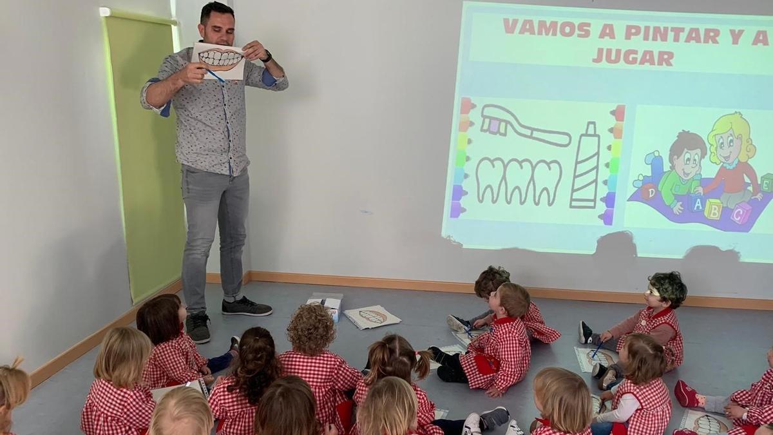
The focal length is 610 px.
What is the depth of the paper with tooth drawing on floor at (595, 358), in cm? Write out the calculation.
Endpoints: (575, 355), (617, 359)
Real size: about 22.3 cm
Size in the image = sqrt((617 - 575)^2 + (359 - 355)^2) = 42 px
Depth = focal length * real size / size in the image = 610 * 22.3 / 42 = 323.9 cm
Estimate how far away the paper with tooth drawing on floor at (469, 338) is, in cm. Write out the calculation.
Endpoints: (451, 332), (488, 332)
Real size: about 20.9 cm
Size in the image = 488 - 451 = 37 px
Depth = focal length * real size / size in the image = 610 * 20.9 / 37 = 344.6 cm
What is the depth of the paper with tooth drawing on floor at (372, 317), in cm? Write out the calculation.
Endpoints: (343, 311), (401, 321)
Real size: about 34.9 cm
Size in the image = sqrt((401 - 343)^2 + (321 - 311)^2) = 59 px
Depth = focal length * real size / size in the image = 610 * 34.9 / 59 = 360.8 cm
